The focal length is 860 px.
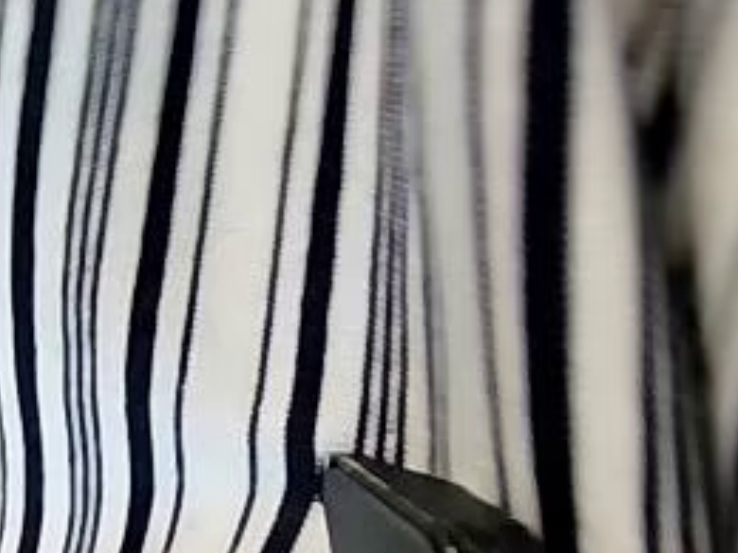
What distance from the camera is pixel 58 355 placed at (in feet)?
0.41

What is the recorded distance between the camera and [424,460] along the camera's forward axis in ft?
0.33

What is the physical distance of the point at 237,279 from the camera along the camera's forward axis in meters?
0.12

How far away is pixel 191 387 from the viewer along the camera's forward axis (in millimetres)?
116

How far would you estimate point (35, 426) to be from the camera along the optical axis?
124 millimetres

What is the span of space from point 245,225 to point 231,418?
0.03 meters

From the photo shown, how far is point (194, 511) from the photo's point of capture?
113mm

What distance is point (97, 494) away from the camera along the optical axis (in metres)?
0.12

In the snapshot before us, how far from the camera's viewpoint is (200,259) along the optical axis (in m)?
0.12

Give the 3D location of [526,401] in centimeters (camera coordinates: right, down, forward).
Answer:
(1.6, 1.3, 9.6)

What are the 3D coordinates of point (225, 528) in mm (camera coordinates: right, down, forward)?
(-18, 34, 111)

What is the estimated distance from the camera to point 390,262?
4.28 inches

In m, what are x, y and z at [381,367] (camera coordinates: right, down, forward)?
(0.002, 0.011, 0.108)
